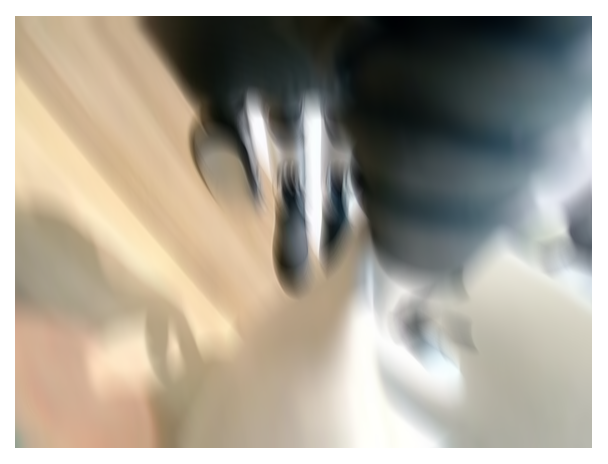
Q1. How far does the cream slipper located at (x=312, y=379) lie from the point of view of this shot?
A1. About 0.06 m

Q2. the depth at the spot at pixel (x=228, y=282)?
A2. About 0.14 m

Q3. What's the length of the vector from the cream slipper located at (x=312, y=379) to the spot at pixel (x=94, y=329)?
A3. About 0.06 m

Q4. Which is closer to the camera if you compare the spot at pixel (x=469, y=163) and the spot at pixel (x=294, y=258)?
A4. The spot at pixel (x=469, y=163)

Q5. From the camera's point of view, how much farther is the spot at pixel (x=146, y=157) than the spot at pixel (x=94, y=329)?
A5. About 0.04 m

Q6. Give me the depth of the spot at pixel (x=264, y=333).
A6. About 0.08 m

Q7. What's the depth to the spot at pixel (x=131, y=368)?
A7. About 0.08 m

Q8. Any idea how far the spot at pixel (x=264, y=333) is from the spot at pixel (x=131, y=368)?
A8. About 0.04 m

